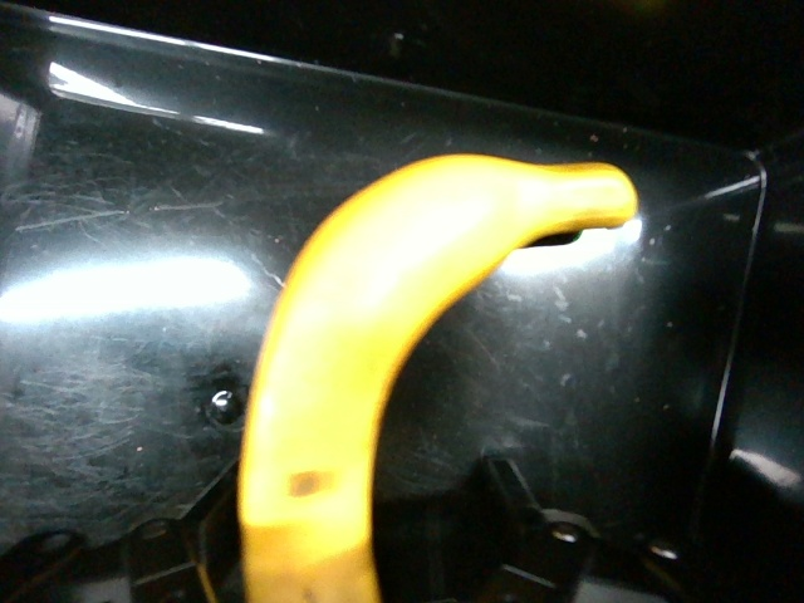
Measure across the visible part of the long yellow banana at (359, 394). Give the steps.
Physical size ≈ 12.4 cm
Opposite edges: (243, 571), (514, 162)
Apparent size = √((514 - 243)² + (571 - 162)²) = 491 px
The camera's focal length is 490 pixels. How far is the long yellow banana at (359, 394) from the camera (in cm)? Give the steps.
Distance = focal length · physical size / apparent size = 490 · 12.4 / 491 = 12.4 cm
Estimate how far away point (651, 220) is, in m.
0.150
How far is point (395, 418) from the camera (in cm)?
15.0
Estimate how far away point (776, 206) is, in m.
0.146
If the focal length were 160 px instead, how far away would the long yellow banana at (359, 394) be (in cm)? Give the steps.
Distance = focal length · physical size / apparent size = 160 · 12.4 / 491 = 4.0 cm
